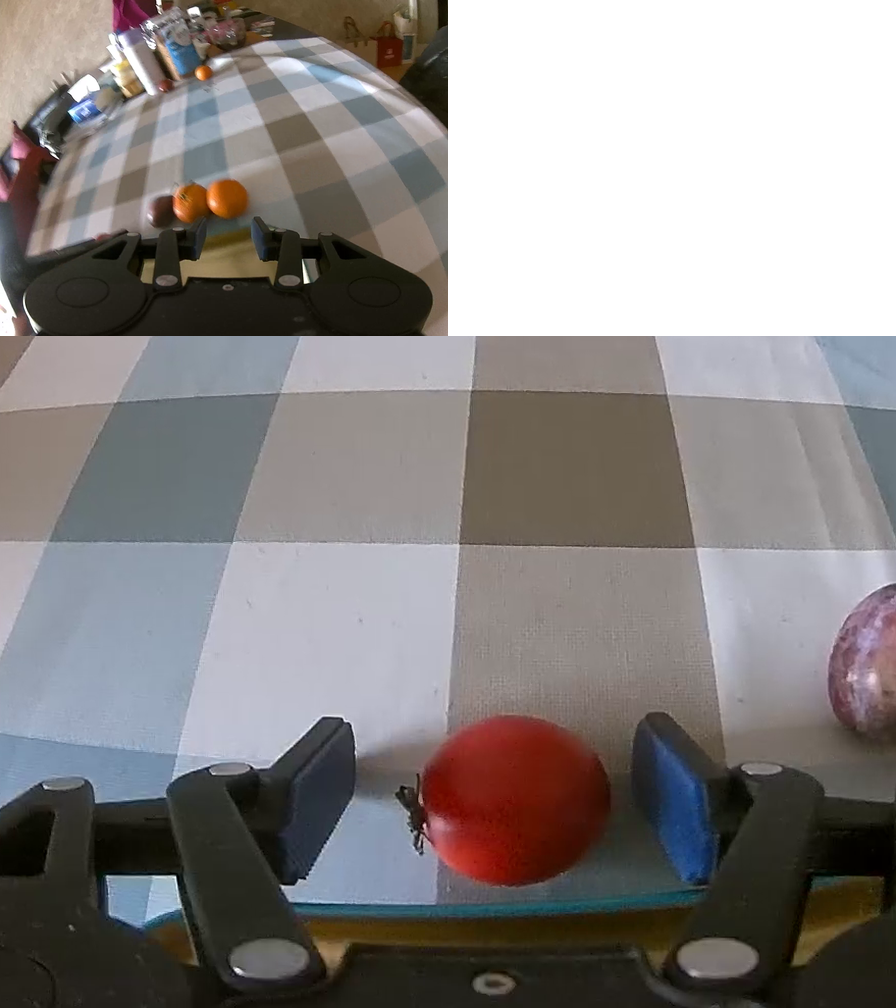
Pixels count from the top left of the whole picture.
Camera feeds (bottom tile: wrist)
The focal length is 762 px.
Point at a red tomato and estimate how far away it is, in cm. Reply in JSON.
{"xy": [512, 799], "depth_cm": 12.9}
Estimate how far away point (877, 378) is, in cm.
24.6
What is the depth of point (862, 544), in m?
0.199
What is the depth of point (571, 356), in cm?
24.9
